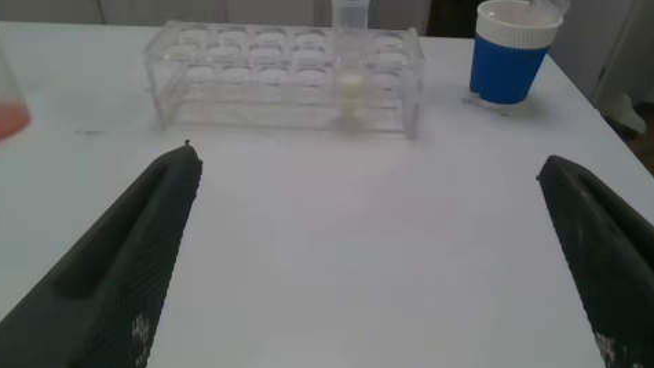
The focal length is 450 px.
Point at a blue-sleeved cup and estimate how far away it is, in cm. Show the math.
Pixel: (518, 29)
Edge pixels: (510, 107), (522, 0)
Span in pixels = sqrt((522 - 510)^2 + (107 - 0)^2) = 108 px
True span ≈ 10.4 cm
Depth = focal length * true span / span in pixels = 450 * 10.4 / 108 = 43.3 cm
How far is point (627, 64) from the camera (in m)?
1.529
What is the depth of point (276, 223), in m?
0.324
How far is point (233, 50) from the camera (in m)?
0.408
